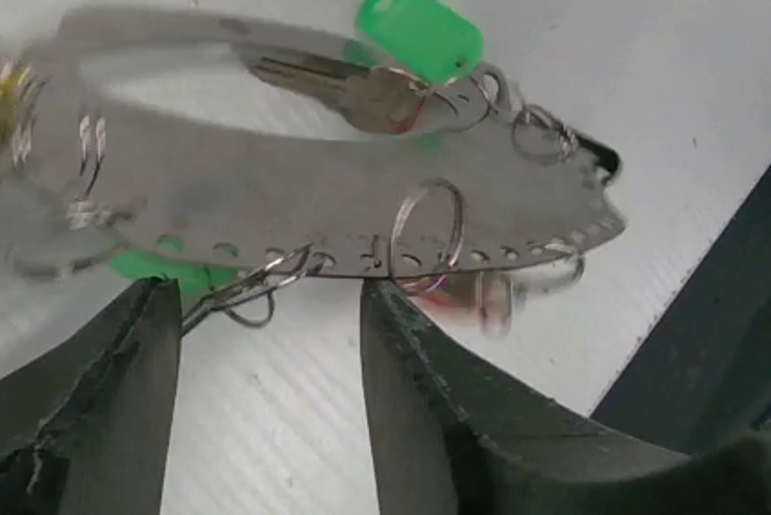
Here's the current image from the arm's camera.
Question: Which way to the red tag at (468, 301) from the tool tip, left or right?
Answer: right

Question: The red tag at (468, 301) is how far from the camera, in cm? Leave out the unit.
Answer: 25.7

